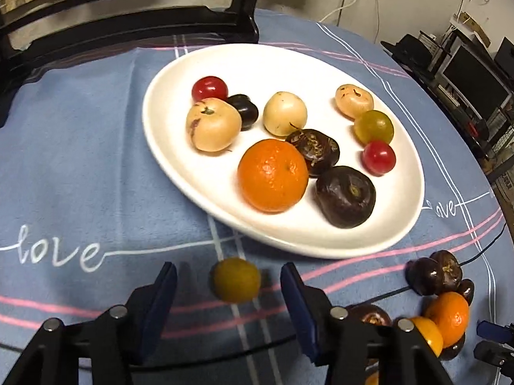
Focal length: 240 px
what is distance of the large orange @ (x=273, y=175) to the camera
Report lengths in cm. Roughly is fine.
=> 13
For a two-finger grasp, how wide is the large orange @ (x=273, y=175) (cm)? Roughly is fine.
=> 4
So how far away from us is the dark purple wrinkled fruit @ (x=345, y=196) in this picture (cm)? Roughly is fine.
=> 14
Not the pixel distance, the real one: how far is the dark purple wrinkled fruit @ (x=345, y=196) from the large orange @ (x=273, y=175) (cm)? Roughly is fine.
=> 5
